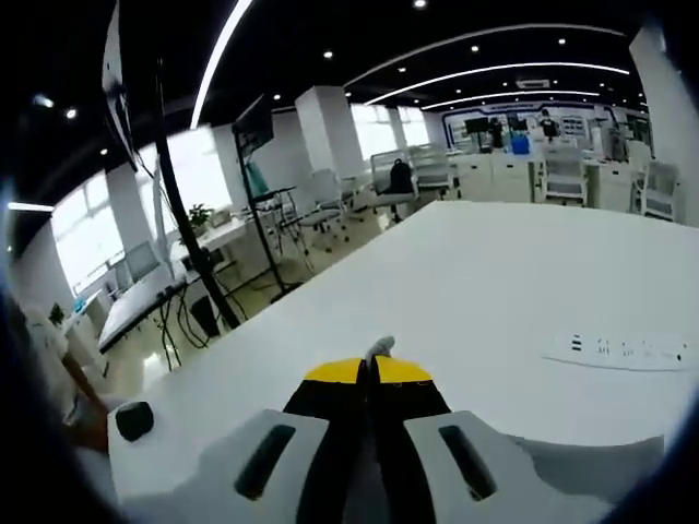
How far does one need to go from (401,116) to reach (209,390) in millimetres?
6513

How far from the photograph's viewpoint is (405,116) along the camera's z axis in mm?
5351

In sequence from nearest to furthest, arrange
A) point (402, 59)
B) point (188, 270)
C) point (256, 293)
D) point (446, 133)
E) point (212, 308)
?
point (188, 270) → point (212, 308) → point (256, 293) → point (402, 59) → point (446, 133)

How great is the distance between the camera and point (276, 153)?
13.587 ft

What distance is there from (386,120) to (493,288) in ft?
19.758

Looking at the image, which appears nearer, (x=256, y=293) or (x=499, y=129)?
(x=256, y=293)

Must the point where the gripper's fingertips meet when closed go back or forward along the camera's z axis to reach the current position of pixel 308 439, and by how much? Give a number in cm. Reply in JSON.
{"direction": "back", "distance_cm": 8.1}

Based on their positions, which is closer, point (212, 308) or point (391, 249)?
point (391, 249)

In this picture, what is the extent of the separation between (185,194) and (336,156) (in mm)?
2878

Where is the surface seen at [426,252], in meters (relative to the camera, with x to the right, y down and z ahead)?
(0.139, -0.002, 0.479)

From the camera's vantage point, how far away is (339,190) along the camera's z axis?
123.08 inches

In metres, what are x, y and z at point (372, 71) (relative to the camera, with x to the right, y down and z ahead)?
(0.209, -3.319, 3.234)

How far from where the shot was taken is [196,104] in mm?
2225

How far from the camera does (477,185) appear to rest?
2.160m

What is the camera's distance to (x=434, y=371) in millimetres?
216

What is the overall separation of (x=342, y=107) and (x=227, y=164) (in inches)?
96.73

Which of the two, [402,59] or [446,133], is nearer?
[402,59]

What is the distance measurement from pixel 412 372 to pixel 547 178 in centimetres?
245.6

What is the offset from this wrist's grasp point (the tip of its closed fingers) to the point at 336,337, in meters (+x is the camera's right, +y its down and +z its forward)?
(-0.046, 0.062, 0.179)

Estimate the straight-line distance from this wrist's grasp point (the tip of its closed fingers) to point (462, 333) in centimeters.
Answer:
17.5

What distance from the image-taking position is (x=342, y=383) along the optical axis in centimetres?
8.0

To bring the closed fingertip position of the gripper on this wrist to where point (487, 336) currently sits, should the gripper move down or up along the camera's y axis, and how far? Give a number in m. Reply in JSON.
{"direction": "down", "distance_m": 0.045}

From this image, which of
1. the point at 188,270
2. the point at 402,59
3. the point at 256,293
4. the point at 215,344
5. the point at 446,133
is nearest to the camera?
the point at 215,344

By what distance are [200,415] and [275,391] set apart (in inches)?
4.92

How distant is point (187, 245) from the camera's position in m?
0.470

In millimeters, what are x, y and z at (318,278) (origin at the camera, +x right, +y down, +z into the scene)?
(-93, 54, 489)

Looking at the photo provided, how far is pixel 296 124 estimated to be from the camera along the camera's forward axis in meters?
4.317
